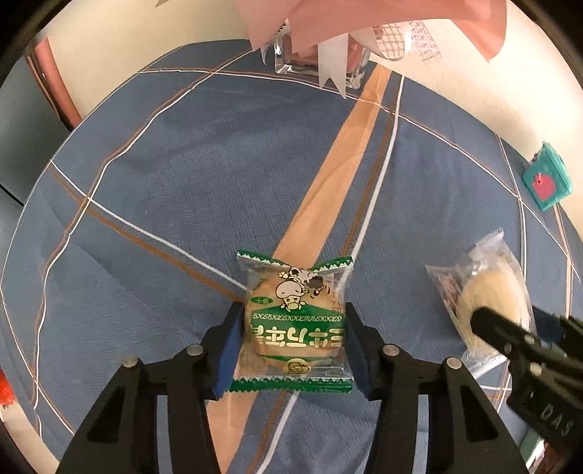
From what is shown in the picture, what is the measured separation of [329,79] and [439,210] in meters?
0.186

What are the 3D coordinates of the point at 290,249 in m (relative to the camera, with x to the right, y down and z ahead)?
(0.000, 0.000, 0.128)

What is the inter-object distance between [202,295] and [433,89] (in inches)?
16.06

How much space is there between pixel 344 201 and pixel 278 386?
115 millimetres

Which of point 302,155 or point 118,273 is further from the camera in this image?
point 302,155

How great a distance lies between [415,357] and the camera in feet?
0.355

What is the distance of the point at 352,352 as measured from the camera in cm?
8.6

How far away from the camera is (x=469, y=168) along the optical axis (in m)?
0.164

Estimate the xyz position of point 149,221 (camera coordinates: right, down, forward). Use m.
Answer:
(-0.096, -0.020, 0.131)

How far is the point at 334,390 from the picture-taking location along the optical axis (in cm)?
8.9

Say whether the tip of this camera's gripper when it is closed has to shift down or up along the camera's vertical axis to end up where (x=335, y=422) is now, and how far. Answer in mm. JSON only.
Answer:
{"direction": "down", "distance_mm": 60}

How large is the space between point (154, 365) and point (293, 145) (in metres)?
0.163

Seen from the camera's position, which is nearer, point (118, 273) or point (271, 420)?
point (271, 420)

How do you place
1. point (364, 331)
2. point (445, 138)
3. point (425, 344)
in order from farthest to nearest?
point (445, 138) > point (425, 344) > point (364, 331)

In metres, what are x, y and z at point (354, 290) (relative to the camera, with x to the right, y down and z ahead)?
(0.036, 0.023, 0.122)

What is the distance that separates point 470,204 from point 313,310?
0.170 m

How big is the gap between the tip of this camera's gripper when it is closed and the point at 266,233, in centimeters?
4.7

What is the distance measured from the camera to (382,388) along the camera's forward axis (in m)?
0.060

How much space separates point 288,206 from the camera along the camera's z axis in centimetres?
13.8

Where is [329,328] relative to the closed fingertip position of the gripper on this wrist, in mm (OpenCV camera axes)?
(18, 1, -34)

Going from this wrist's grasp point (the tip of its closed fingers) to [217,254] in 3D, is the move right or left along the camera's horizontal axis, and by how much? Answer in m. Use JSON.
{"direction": "left", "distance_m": 0.042}

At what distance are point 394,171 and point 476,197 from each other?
0.095 meters

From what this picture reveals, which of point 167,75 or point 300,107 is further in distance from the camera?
point 167,75

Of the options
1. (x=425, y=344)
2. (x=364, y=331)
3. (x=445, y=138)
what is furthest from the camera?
(x=445, y=138)

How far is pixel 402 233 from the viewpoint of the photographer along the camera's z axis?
135mm

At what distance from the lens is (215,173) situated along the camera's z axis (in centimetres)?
14.6

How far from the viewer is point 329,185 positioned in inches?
5.71
